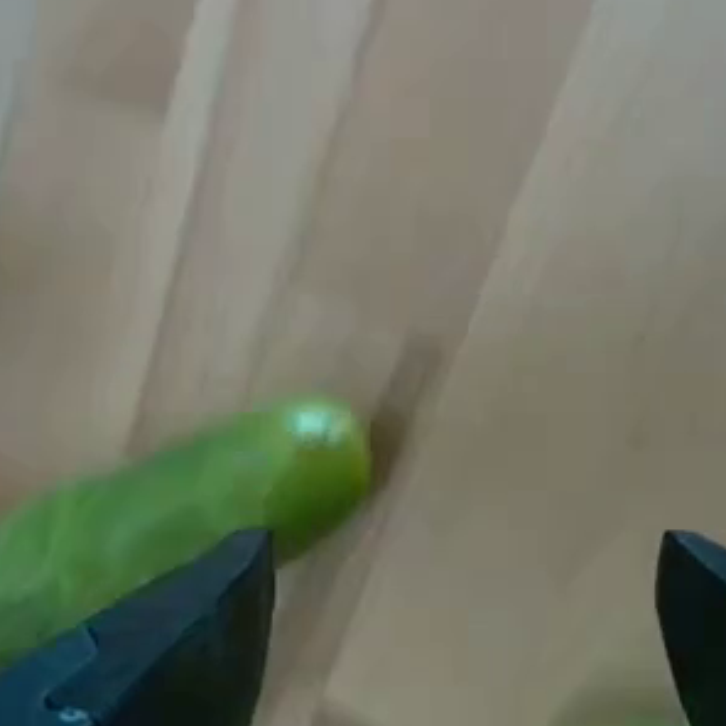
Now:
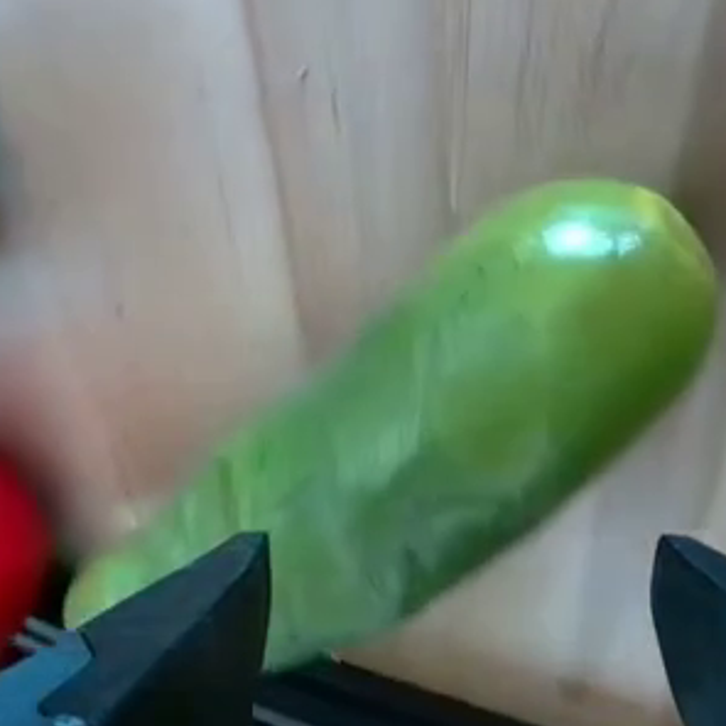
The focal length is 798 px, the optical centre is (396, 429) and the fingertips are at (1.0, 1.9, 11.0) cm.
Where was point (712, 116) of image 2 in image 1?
[401, 378]
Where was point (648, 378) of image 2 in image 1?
[323, 514]
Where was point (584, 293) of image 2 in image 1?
[304, 459]
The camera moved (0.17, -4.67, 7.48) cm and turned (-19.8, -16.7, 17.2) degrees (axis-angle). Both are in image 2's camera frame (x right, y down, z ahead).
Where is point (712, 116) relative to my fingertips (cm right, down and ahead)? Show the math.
Match in image 1: (401, 378)
Lens distortion: small
Without the rotation = (401, 378) rotated by (19.8, 16.7, -17.2) degrees = (587, 39)
Disparity in x = 587 - 712 = -125 px
Pixels from centre = 587 - 396 = 191 px
Depth = (focal length · move right - pixels from centre · move ahead) / disparity = (798 · 0.17 - 191 · 7.48) / (-125) = (135.66 - 1428.68) / (-125) = -1293.02 / (-125) = 10.3 cm
Right of the camera = (x - centre x) · depth / focal length = (712 - 396) · 10.3 / 798 = 4.1 cm
Down from the camera = (y - centre y) · depth / focal length = (116 - 429) · 10.3 / 798 = -4.0 cm
From the fingertips = (right, down, depth) - fingertips = (4.1, -4.0, 10.3) - (1.0, 1.9, 11.0) = (3.1, -5.9, -0.7) cm
Is that point where the fingertips would close? no
